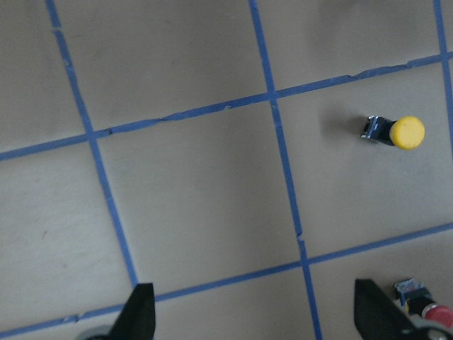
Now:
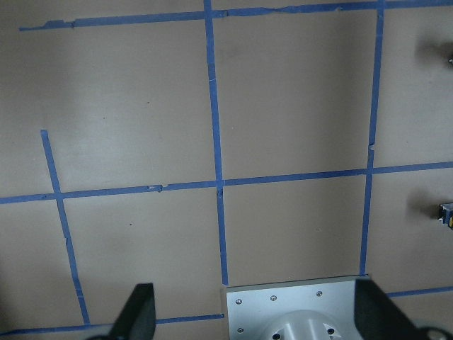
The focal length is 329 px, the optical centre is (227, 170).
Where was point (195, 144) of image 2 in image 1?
[105, 267]
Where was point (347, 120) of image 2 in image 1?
[266, 214]
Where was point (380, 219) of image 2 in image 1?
[330, 311]
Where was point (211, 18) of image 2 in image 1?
[95, 139]
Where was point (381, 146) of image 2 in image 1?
[310, 234]
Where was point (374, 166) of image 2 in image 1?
[309, 256]
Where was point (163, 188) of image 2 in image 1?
[80, 317]
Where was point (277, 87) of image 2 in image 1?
[181, 194]
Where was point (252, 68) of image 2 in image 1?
[149, 180]
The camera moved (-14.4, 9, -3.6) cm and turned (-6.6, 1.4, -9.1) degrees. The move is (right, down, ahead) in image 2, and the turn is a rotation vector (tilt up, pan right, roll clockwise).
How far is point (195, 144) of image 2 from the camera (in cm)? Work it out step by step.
Same point in image 1: (105, 267)
Lens distortion: small
With the camera's turn undone = (105, 267) rotated by (6.6, -1.4, 9.1) degrees = (88, 207)
Disparity in x = 88 − 195 = -107 px
Pixels from centre = 88 − 227 = -139 px
Depth = (focal length × move right − pixels from centre × move ahead) / disparity = (329 × (-14.4) − (-139) × (-3.6)) / (-107) = (-4737.6 − 500.4) / (-107) = -5238 / (-107) = 49.0 cm
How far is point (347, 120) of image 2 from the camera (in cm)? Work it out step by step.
Same point in image 1: (266, 214)
Lens distortion: small
With the camera's turn undone = (266, 214) rotated by (6.6, -1.4, 9.1) degrees = (253, 181)
Disparity in x = 253 − 347 = -94 px
Pixels from centre = 253 − 227 = 26 px
Depth = (focal length × move right − pixels from centre × move ahead) / disparity = (329 × (-14.4) − 26 × (-3.6)) / (-94) = (-4737.6 − (-93.6)) / (-94) = -4644 / (-94) = 49.4 cm
